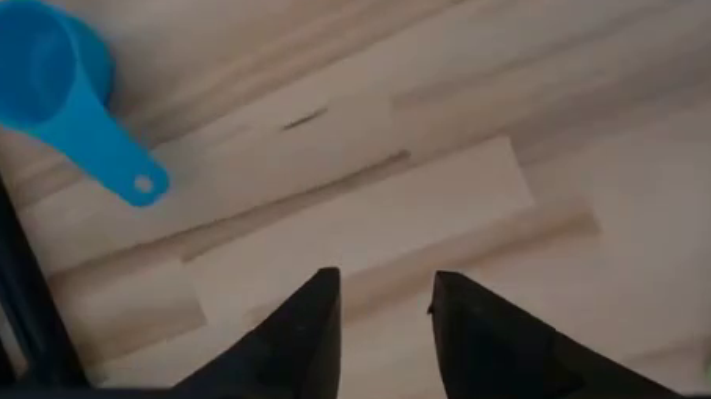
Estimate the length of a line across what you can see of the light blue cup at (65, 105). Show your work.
True span ≈ 6.9 cm
Endpoints: (44, 144), (104, 40)
Span in pixels = √((104 - 44)² + (144 - 40)²) = 120 px
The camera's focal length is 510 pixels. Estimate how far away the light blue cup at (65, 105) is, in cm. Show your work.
Depth = focal length × true span / span in pixels = 510 × 6.9 / 120 = 29.3 cm
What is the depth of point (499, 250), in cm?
27.1
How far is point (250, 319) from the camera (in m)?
0.309
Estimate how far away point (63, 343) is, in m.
0.336
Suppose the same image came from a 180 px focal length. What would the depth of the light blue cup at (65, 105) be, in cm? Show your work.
Depth = focal length × true span / span in pixels = 180 × 6.9 / 120 = 10.3 cm
